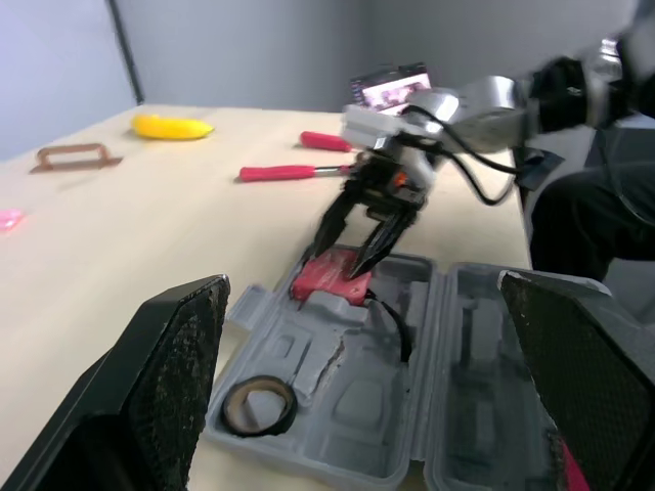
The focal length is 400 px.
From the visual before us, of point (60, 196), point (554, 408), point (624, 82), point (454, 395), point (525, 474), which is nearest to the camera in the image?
point (554, 408)

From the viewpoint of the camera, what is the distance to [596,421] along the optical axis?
0.07 meters

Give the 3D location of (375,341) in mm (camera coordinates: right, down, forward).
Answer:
(31, 67, 281)

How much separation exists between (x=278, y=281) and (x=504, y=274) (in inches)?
10.30

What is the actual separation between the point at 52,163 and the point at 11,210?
0.16m

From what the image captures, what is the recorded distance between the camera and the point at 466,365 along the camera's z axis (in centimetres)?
25.9

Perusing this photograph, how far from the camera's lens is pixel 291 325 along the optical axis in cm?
29.6

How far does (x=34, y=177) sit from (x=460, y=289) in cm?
61.9

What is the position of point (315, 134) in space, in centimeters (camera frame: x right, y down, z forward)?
(-2.3, -17.2, 62.1)

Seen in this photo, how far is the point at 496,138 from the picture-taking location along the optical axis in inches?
13.55

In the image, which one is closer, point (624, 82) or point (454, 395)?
point (454, 395)

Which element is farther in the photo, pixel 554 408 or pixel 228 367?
pixel 228 367

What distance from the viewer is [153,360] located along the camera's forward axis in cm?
6.1

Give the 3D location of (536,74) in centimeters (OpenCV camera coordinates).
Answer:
(17.1, -14.3, 33.1)

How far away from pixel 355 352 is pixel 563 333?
20.9cm

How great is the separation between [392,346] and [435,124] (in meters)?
0.18

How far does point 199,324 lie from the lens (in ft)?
0.27

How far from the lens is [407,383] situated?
24.6 centimetres

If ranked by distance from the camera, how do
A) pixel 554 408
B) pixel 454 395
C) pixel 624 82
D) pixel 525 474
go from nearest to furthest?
pixel 554 408, pixel 525 474, pixel 454 395, pixel 624 82

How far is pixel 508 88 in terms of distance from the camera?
33.0 cm

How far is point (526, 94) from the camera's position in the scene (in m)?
0.33

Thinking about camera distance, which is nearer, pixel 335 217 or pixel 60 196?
pixel 335 217
